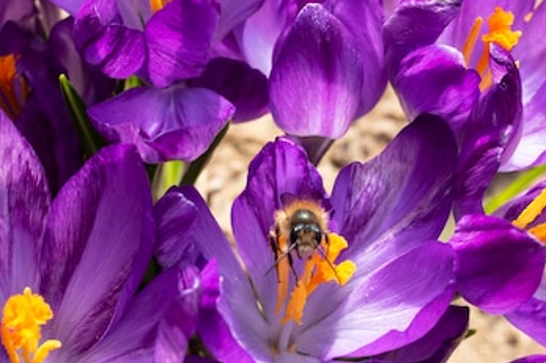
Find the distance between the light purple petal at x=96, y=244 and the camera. 30.6 centimetres
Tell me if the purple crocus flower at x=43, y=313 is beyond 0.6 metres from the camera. nope
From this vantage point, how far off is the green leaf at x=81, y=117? 33.3 centimetres
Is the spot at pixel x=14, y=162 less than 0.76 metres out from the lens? yep
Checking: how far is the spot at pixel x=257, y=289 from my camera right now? 32.2 centimetres
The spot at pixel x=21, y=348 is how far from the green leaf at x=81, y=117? 5.1 centimetres
